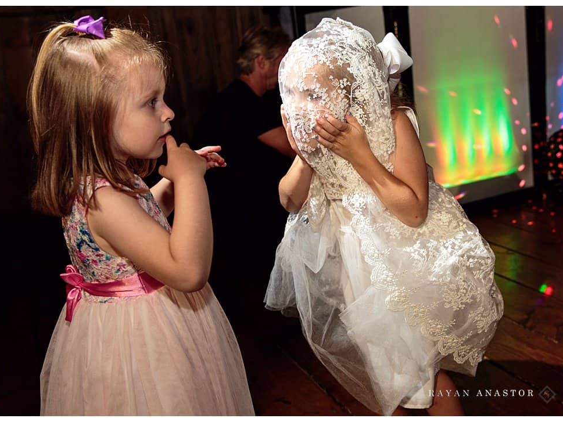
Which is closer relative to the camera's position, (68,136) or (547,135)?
(68,136)

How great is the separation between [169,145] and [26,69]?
359 centimetres

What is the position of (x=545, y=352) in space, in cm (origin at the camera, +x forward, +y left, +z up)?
(215, -90, -48)

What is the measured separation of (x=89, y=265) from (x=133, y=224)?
0.18 m

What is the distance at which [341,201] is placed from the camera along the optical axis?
5.06 ft

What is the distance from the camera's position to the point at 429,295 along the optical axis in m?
1.46

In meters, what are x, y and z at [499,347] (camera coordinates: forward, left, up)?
(2.22, -0.77, -0.48)

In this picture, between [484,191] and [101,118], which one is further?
[484,191]

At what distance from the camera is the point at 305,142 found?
1.44m

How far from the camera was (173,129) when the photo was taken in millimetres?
4517

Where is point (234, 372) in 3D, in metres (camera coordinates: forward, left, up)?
(1.45, 0.11, -0.37)

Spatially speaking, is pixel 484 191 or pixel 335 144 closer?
pixel 335 144

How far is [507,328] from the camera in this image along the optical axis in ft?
7.67

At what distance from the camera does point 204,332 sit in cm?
137

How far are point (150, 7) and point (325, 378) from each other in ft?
10.5

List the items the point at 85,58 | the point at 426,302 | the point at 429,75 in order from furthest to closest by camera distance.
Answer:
the point at 429,75 > the point at 426,302 > the point at 85,58

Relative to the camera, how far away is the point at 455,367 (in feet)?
5.23

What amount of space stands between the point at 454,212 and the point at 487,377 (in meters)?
0.81

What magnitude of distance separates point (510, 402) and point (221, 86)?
325cm

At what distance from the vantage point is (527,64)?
3923 millimetres

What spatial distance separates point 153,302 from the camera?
4.26ft

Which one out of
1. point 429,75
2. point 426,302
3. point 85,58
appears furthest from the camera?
point 429,75

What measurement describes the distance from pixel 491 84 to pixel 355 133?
2.78 m
